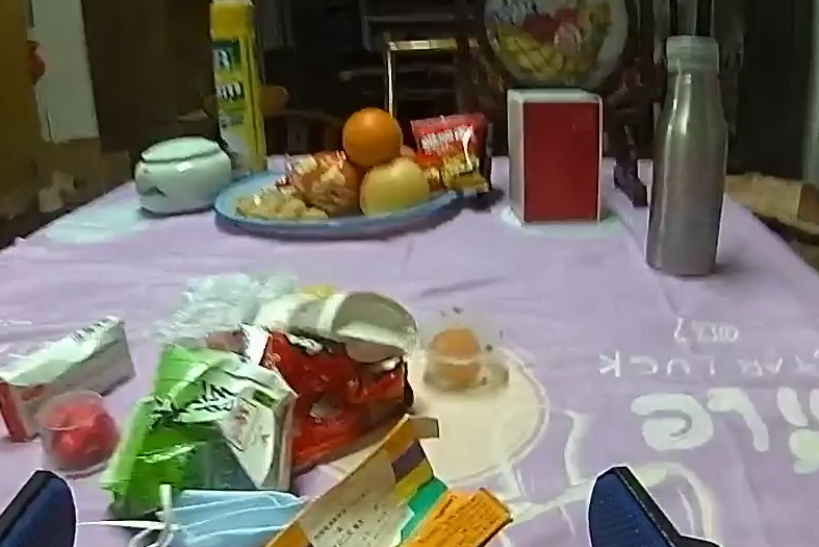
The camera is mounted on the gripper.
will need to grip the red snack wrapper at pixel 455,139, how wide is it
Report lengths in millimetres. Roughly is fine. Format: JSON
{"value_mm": 81}
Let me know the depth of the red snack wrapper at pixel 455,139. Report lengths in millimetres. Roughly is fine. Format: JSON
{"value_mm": 750}
